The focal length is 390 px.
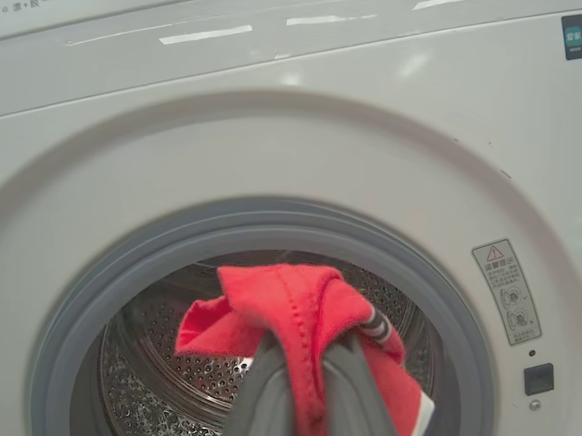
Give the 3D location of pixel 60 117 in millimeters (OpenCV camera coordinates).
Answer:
(-124, -54, 212)

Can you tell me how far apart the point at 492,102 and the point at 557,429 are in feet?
0.78

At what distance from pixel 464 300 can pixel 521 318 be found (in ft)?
0.13

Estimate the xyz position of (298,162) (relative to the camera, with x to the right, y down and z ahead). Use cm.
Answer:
(0.5, -3.2, 22.8)

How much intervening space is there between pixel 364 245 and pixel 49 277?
7.71 inches

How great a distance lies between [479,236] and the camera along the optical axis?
0.24m

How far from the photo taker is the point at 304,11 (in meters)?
0.20

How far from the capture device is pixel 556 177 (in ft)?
0.74

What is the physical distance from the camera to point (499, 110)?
0.21 m

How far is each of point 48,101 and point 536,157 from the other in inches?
10.80

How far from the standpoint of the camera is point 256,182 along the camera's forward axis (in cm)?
23.0

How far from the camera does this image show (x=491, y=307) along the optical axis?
0.810 feet

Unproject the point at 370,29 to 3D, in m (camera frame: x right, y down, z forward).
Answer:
(0.041, -0.098, 0.206)

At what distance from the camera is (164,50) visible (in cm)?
20.7

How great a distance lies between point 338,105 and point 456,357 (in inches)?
7.27

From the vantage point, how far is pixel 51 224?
0.23 metres

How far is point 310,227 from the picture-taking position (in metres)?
0.24

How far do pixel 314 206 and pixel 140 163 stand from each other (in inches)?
4.10
